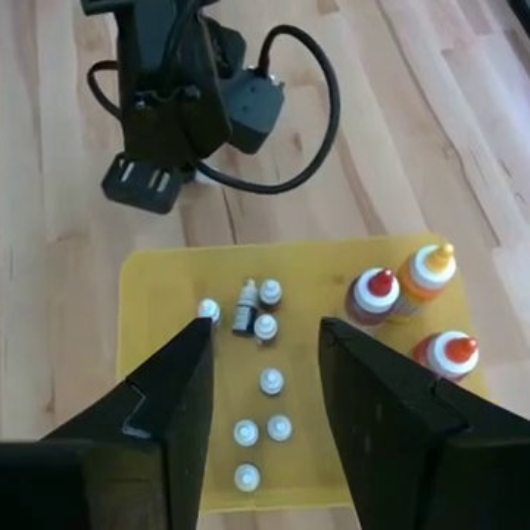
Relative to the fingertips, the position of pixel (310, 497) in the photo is lower.
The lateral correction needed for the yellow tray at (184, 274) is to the left.
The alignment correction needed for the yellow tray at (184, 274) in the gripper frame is 5.2 centimetres to the left and 10.7 centimetres down.
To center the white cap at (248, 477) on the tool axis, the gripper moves 0.2 centimetres to the right and 19.8 centimetres down.
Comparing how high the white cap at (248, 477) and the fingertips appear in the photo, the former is lower.
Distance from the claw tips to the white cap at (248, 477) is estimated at 25.5 centimetres.
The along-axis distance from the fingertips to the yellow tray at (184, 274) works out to 30.6 centimetres.
